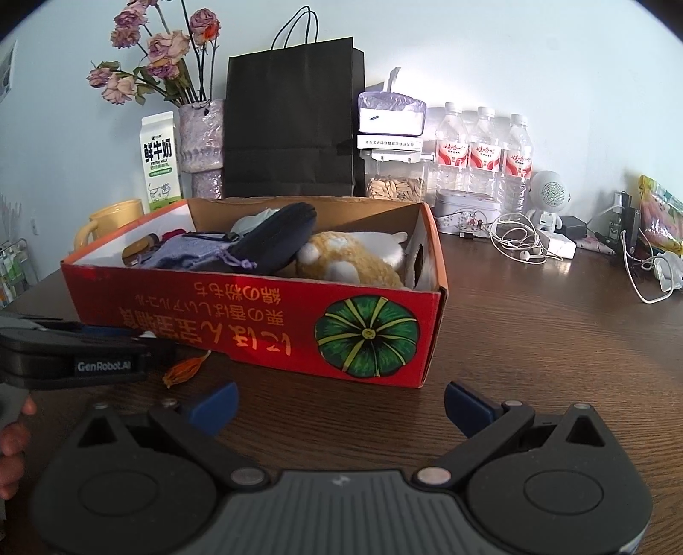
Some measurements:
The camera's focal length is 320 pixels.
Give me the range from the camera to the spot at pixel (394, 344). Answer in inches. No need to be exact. In camera coordinates, the spot at pixel (394, 344) has a depth of 7 in.
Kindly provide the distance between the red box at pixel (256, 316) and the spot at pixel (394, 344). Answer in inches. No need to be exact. The spot at pixel (394, 344) lies at a distance from the red box at pixel (256, 316) of about 3 in.
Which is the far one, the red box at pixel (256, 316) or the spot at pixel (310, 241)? Of the two, the red box at pixel (256, 316) and the spot at pixel (310, 241), the farther is the spot at pixel (310, 241).
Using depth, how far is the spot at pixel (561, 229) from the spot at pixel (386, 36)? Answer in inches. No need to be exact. Between the spot at pixel (561, 229) and the spot at pixel (386, 36), the distance is 20 in.
